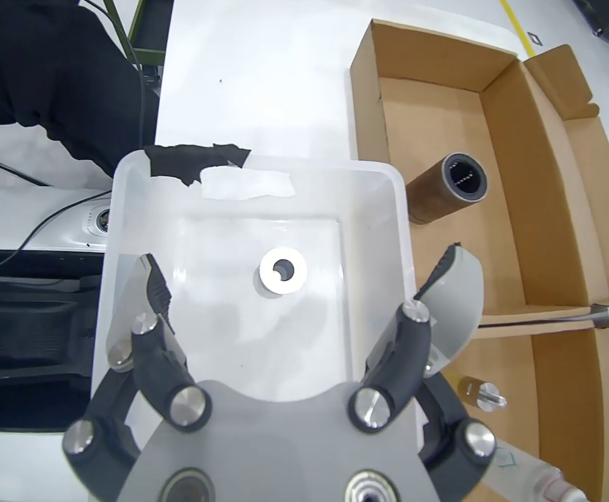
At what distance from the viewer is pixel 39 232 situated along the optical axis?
389 millimetres

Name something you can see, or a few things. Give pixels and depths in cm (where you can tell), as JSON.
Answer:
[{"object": "clear plastic tray", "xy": [397, 225]}, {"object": "white washer", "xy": [282, 271], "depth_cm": 20.5}]

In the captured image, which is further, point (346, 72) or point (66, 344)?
point (66, 344)

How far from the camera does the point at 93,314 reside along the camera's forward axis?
1.537 feet

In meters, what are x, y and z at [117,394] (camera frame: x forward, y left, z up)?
(0.075, 0.061, -0.047)

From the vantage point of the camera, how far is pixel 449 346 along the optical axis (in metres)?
0.088

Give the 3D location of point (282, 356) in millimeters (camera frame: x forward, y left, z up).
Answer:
(234, 22, -99)

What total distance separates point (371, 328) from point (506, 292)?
0.643 ft

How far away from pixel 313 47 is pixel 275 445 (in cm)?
40.5

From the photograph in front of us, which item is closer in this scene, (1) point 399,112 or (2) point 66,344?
(1) point 399,112

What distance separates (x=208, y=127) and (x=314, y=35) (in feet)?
0.678

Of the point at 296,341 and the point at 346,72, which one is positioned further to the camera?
the point at 346,72

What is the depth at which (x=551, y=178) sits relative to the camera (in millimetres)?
261

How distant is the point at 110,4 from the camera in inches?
21.13

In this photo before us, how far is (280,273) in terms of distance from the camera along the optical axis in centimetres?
20.4

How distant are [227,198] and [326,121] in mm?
165

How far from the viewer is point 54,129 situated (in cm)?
29.1

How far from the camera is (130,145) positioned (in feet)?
1.135
